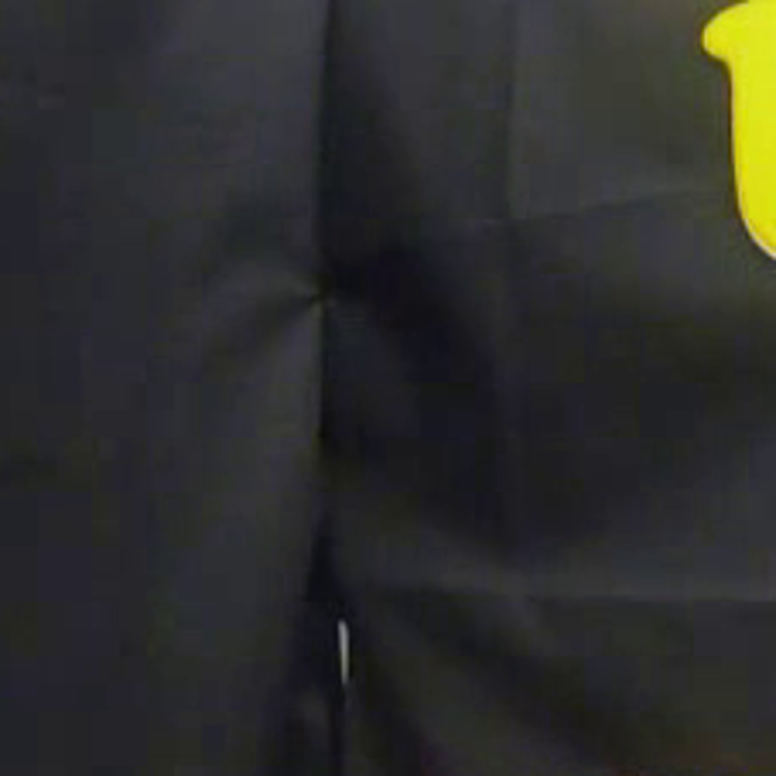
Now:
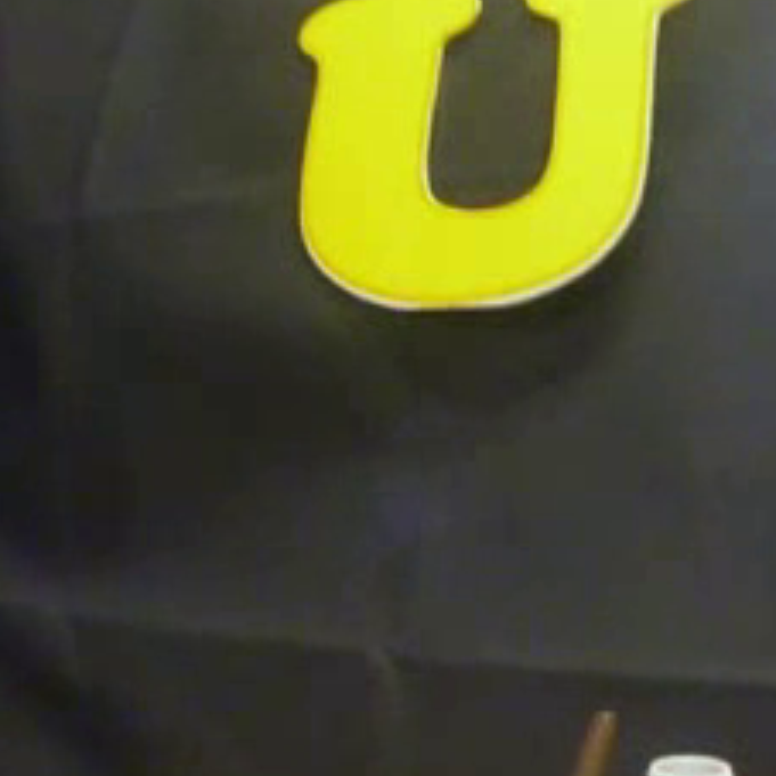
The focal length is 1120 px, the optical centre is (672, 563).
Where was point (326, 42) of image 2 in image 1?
[731, 44]
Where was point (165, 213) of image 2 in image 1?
[594, 212]
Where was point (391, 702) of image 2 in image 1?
out of view
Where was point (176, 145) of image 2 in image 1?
[595, 147]
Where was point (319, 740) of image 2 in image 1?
out of view
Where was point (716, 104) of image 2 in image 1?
out of view
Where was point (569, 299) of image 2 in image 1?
out of view
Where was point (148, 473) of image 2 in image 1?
[616, 455]
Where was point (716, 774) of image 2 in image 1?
out of view
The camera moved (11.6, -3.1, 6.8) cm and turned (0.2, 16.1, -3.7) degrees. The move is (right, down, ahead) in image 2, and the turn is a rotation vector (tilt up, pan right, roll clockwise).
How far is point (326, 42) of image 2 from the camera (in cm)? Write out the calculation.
Same point in image 1: (731, 44)
Lens distortion: too large to triangulate
Estimated depth ≈ 76.6 cm
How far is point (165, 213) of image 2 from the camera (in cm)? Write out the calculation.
Same point in image 1: (594, 212)
Lens distortion: too large to triangulate
Estimated depth ≈ 79.8 cm
